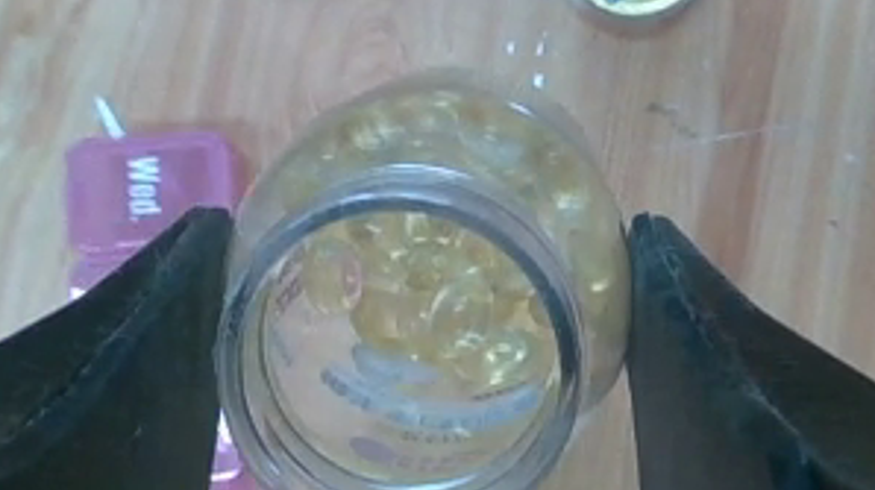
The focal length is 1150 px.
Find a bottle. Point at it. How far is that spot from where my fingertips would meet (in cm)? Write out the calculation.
Where the fingertips would meet: pixel (432, 246), depth ≈ 14.9 cm
Bottle: pixel (421, 335), depth ≈ 12.6 cm
Ahead = object depth - fingertip depth = 12.6 - 14.9 = -2.3 cm
Right of the fingertips ≈ 0.0 cm
Down from the fingertips ≈ 0.7 cm
Total distance = √(ahead² + right² + down²) = √((-2.3)² + 0.0² + 0.7²) = 2.4 cm
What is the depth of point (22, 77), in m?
0.304
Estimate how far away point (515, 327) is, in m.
0.124
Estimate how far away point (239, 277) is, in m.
0.129
